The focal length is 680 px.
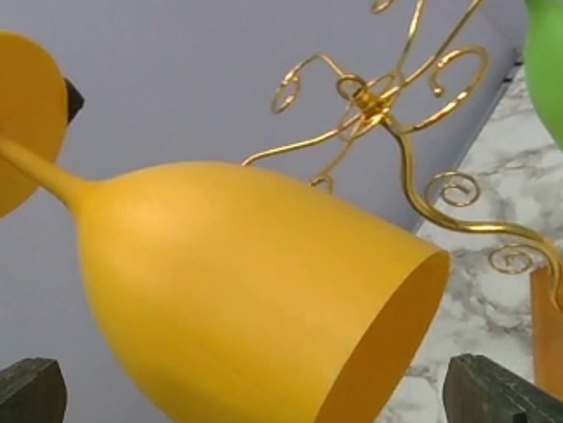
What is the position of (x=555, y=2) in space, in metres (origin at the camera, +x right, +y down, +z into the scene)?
(0.167, -0.126, 0.428)

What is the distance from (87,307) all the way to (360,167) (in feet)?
1.32

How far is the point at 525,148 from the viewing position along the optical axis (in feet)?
2.76

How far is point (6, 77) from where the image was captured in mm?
238

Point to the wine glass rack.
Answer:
(391, 105)

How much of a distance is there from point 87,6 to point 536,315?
0.58 metres

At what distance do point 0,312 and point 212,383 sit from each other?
661mm

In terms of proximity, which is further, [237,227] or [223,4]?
[223,4]

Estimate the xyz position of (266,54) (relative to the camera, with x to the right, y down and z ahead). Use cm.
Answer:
(-1.9, -19.3, 87.3)

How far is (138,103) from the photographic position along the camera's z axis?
80.6 cm

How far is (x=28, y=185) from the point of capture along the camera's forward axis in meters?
0.27

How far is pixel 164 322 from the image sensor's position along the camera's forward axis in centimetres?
17.0

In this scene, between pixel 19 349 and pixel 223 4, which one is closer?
pixel 19 349

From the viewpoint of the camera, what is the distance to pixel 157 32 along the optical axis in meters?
0.81

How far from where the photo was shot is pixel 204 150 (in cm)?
84.4

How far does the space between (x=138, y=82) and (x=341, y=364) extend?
0.71 m

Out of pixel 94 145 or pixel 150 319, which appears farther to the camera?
pixel 94 145

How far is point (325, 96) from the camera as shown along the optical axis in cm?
91.3
